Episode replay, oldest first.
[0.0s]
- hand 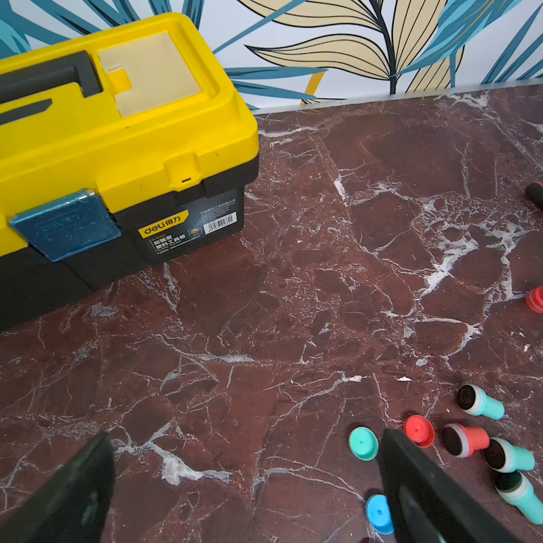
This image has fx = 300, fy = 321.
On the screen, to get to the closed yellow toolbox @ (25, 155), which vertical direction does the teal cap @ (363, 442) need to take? up
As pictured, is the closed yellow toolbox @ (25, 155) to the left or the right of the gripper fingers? left
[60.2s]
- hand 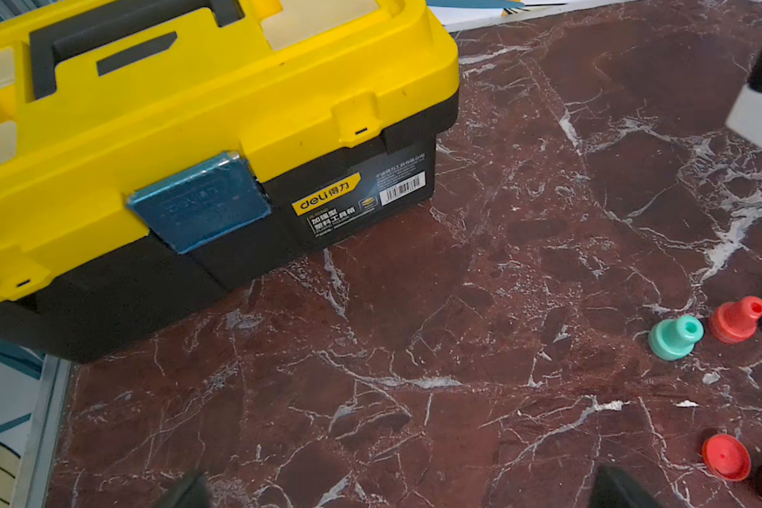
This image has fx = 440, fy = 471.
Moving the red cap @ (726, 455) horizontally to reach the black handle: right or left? left
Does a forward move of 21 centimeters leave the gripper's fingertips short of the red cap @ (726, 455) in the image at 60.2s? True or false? false
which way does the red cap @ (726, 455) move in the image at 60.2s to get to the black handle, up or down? up
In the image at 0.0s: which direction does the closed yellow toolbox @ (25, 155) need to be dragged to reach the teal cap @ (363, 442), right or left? right
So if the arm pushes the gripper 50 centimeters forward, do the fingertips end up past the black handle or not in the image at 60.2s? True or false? true
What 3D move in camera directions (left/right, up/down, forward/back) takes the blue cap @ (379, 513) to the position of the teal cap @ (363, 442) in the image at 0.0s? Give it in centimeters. left by 0.6 centimeters, up by 4.8 centimeters, forward by 2.4 centimeters
